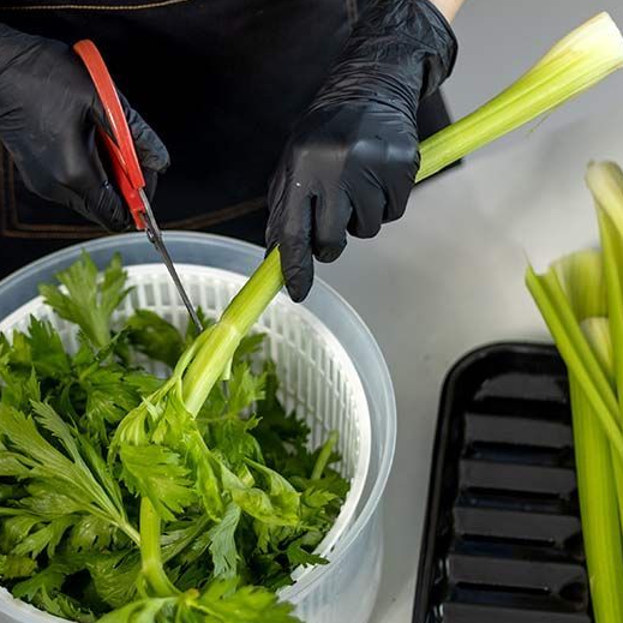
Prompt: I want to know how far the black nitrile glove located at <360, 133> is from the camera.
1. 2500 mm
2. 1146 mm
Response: 2.

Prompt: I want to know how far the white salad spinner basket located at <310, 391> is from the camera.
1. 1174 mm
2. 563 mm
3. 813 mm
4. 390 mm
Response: 1.

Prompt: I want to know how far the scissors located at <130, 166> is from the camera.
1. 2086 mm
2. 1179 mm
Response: 2.

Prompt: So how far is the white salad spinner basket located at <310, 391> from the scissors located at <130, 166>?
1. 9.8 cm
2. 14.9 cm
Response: 2.

